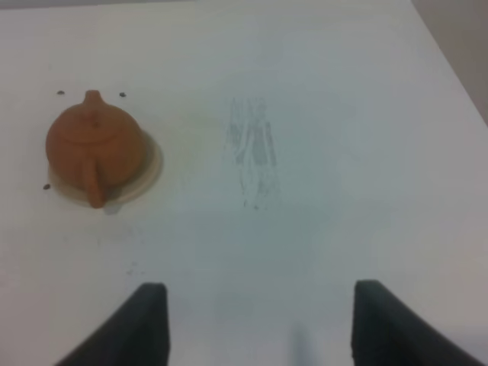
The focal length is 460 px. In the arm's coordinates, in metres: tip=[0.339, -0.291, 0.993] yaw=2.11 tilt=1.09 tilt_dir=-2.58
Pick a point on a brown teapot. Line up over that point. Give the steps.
Brown teapot: at (95, 148)
Where the gripper would land: below the image
Gap right in the image: about -0.134 m
Gap up in the image: about 0.236 m
Image right, in the arm's axes = (cos(yaw), sin(yaw)) = (cos(2.11), sin(2.11)) = (-0.513, 0.858)
Image up, in the arm's axes = (-sin(yaw), cos(yaw)) = (-0.858, -0.513)
Move = gap right * image right + gap up * image up = -0.134 * (-0.513, 0.858) + 0.236 * (-0.858, -0.513) = (-0.134, -0.236) m
New position = tip + move = (0.339, -0.291) + (-0.134, -0.236) = (0.205, -0.527) m
Distance to move = sqrt((-0.134)^2 + (-0.236)^2) = 0.271 m
Lined up before the move (within 0.02 m)? 0.271 >= 0.02, so no
